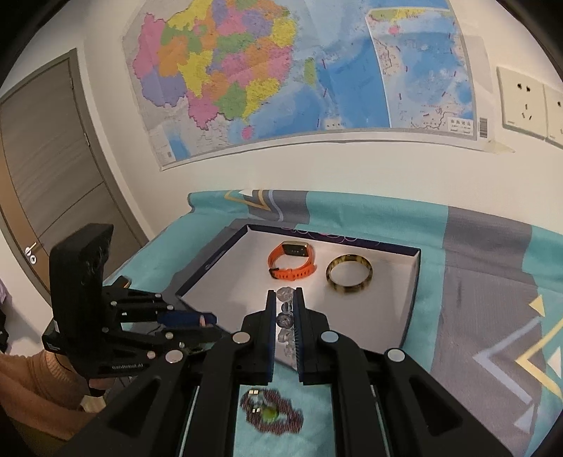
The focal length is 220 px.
Operator: am i right that the point at <418, 149> is further from camera than the point at <334, 141>
Robot: no
Operator: Camera distance of the point at <191, 129>? Answer in metres.
Robot: 0.477 meters
Operator: What's the straight distance from the point at <331, 172> over to the point at <191, 129>? Answer in metres.
Robot: 0.391 meters
Operator: Work out whether the point at <195, 278> or the point at <234, 117> is the more distant one.
Robot: the point at <234, 117>
